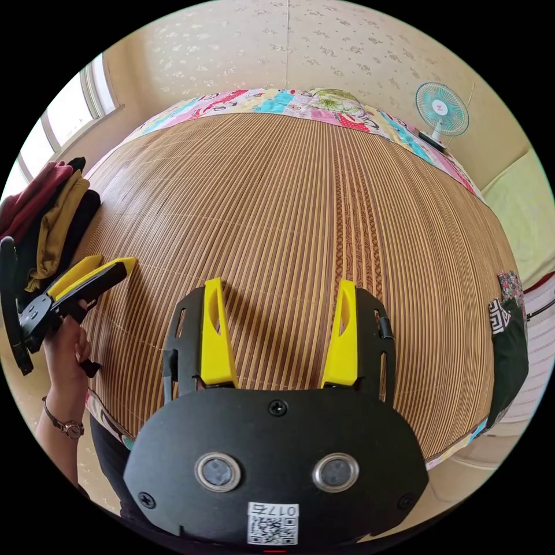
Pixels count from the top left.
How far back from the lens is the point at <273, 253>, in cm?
18.8 cm

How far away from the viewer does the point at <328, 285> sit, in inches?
6.9 in

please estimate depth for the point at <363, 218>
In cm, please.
21.5 cm

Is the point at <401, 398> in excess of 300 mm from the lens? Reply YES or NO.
NO

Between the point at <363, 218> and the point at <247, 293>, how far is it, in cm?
20.1 cm

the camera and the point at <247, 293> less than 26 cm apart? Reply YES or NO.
YES

